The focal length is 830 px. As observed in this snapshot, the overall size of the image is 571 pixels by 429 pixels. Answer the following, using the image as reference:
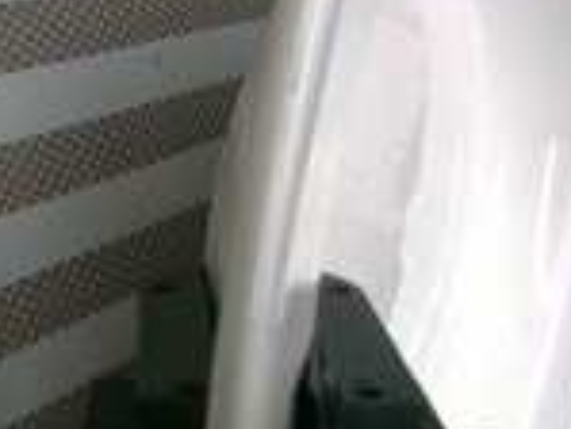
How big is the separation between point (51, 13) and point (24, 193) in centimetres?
3.2

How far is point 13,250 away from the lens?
5.33 inches

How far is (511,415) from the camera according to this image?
0.199 metres

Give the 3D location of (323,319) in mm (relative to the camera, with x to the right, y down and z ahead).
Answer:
(4, 12, 93)

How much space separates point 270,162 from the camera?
76 mm

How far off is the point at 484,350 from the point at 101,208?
96mm

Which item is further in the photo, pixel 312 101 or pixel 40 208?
pixel 40 208

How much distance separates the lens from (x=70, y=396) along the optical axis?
0.143 metres

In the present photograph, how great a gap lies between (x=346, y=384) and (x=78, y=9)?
99 millimetres

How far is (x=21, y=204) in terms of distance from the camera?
0.137m

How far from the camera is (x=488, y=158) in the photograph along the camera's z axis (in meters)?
0.188

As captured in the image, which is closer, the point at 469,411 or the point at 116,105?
the point at 116,105

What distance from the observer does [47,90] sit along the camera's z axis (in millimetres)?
143

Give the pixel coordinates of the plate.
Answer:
(438, 193)

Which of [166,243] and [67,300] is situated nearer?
[67,300]

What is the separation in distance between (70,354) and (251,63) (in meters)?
0.079

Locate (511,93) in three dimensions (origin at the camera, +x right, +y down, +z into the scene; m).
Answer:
(0.047, -0.025, 0.186)

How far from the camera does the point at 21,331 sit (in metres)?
0.136
